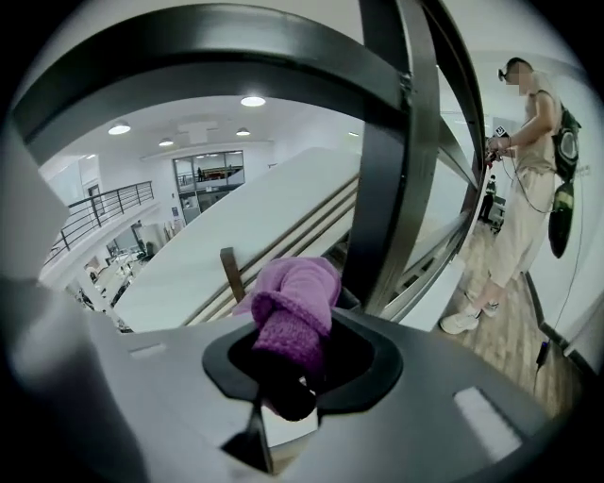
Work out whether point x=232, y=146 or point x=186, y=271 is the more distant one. point x=232, y=146
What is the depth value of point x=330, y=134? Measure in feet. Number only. 8.5
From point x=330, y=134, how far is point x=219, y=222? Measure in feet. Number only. 9.1
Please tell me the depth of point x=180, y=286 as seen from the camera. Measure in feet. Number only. 4.4
